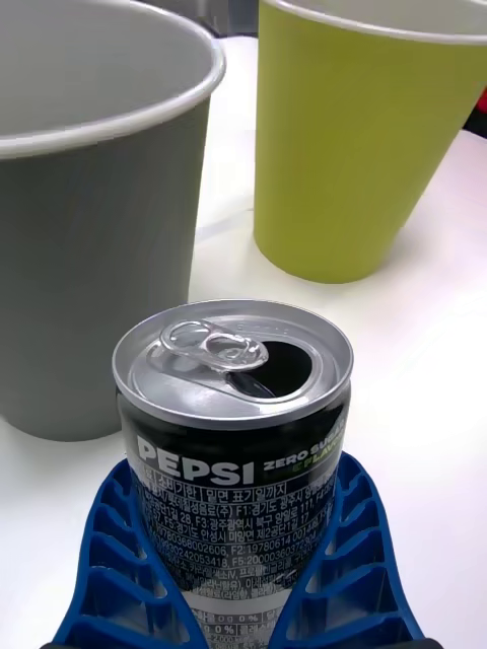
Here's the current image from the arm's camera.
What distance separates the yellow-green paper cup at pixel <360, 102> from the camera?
10.8 inches
